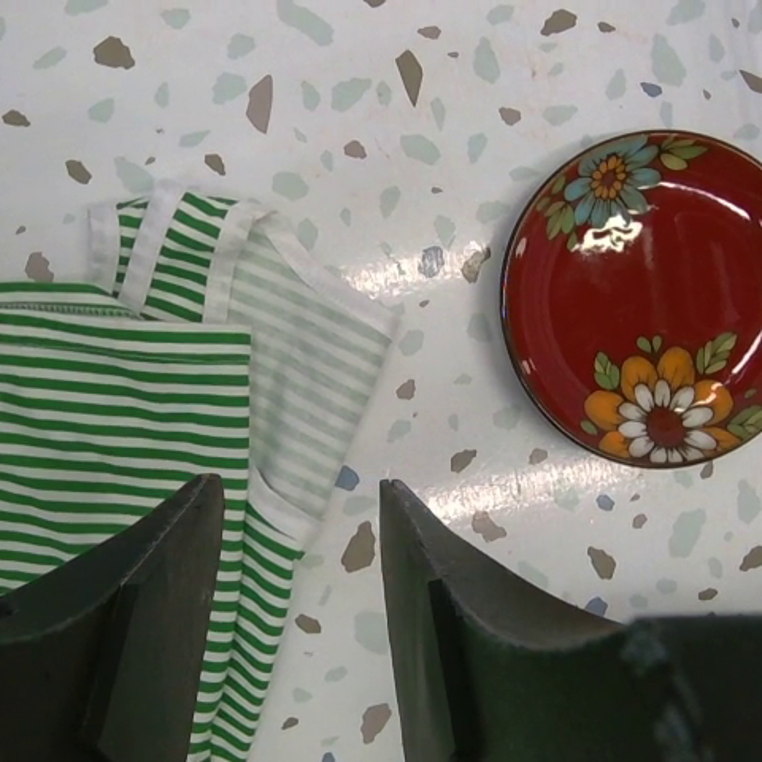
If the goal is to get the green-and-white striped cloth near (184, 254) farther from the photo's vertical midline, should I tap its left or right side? right
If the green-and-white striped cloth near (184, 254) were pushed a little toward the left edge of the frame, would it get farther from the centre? yes
